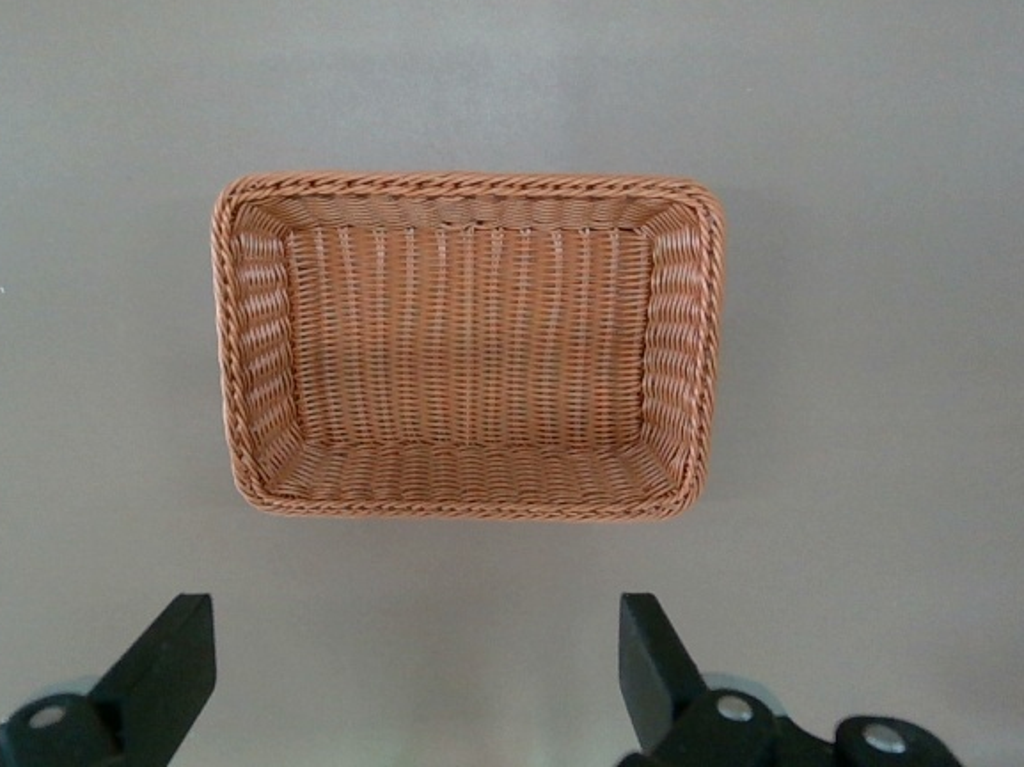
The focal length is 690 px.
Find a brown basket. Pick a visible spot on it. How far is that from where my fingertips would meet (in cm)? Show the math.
Where the fingertips would meet: at (418, 608), depth ≈ 16.4 cm
Brown basket: at (449, 341), depth ≈ 53.1 cm
Forward = object depth - fingertip depth = 53.1 - 16.4 = 36.7 cm
Right of the fingertips ≈ 0.1 cm
Down from the fingertips ≈ -6.8 cm
Straight-line distance = √(forward² + right² + down²) = √(36.7² + 0.1² + (-6.8)²) = 37.3 cm
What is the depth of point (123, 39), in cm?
49.1
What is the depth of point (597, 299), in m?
0.522
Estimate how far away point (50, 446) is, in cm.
55.8
